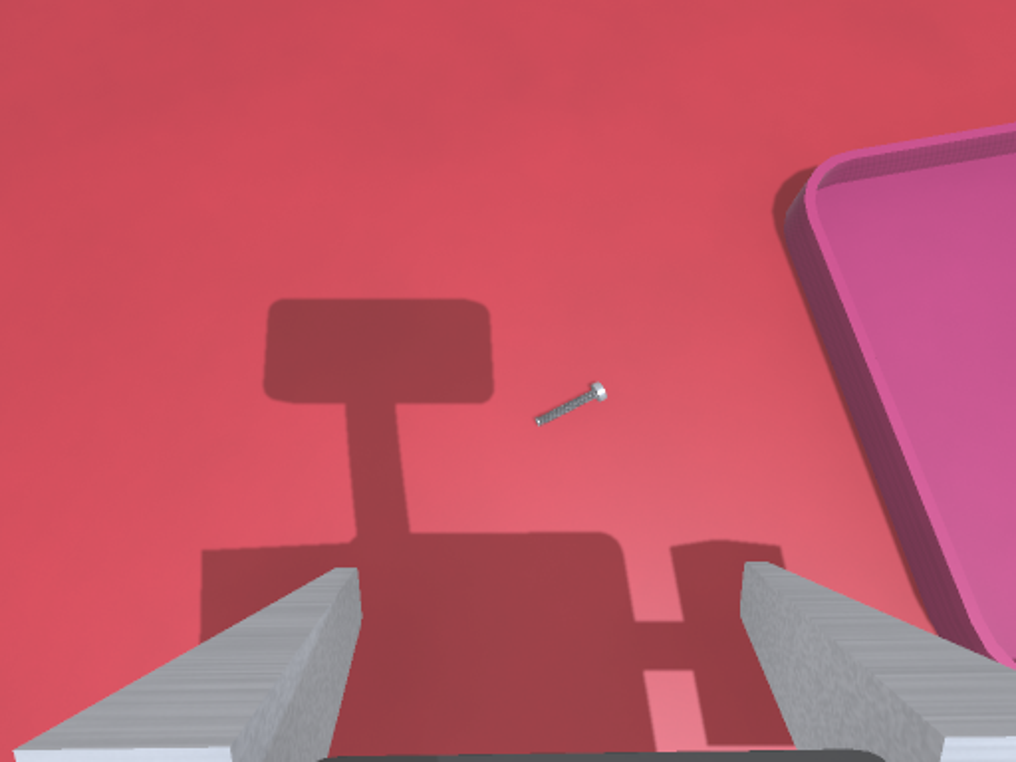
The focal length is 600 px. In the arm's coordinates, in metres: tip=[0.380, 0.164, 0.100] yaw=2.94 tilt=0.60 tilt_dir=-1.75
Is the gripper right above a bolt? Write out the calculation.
Bolt: pixel (574, 403)
Going straight down, the gripper lands at: (548, 589)
Error right in the image ≈ 0.009 m
Error up in the image ≈ 0.052 m
Image right, in the arm's axes = (cos(yaw), sin(yaw)) = (cos(2.94), sin(2.94)) = (-0.980, 0.200)
Image up, in the arm's axes = (-sin(yaw), cos(yaw)) = (-0.200, -0.980)
Move = error right × image right + error up × image up = 0.009 × (-0.980, 0.200) + 0.052 × (-0.200, -0.980) = (-0.019, -0.049) m
Goal = tip + move = (0.380, 0.164) + (-0.019, -0.049) = (0.361, 0.115) m
Length of the move = √((-0.019)² + (-0.049)²) = 0.053 m
Lined up (within 0.02 m)? 0.053 ≥ 0.02, so no
